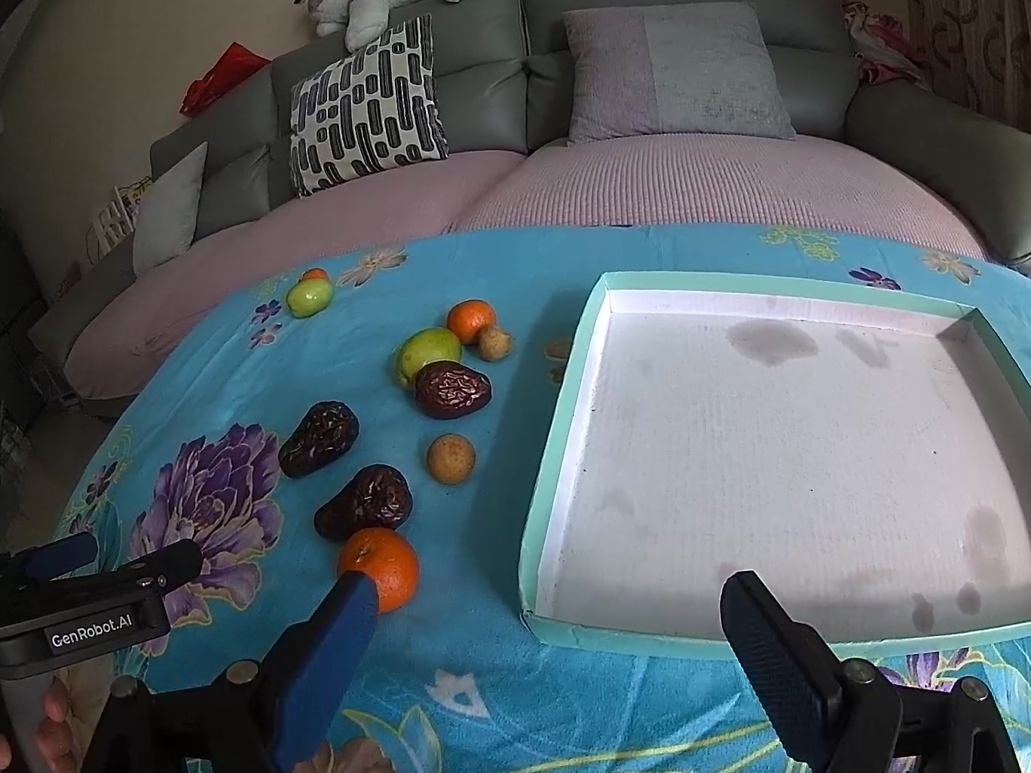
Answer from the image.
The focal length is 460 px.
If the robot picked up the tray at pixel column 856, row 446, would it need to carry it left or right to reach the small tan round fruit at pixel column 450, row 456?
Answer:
left
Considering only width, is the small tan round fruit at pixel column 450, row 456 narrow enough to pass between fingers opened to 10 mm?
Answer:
nope
